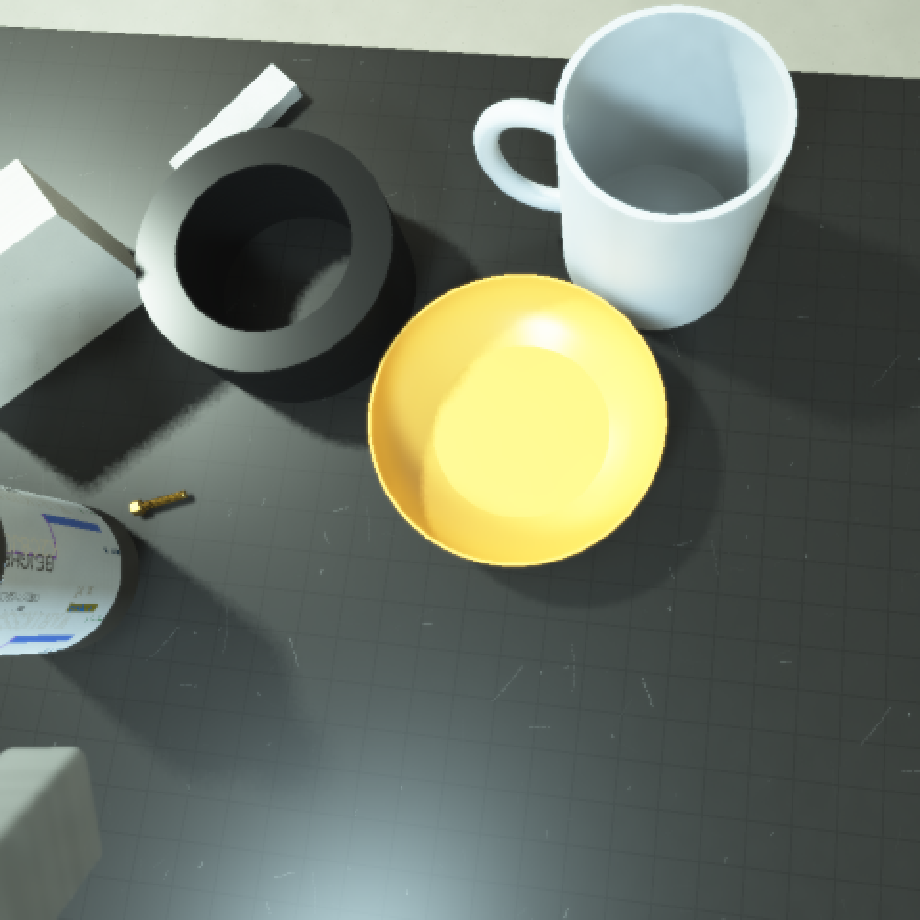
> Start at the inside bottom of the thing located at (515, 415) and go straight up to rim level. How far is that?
roughly 2.7 cm
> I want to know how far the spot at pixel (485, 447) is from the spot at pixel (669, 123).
roughly 16.3 cm
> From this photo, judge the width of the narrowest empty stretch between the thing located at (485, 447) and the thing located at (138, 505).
roughly 9.6 cm
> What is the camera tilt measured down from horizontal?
roughly 76°
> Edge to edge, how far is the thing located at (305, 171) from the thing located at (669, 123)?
roughly 4.3 cm
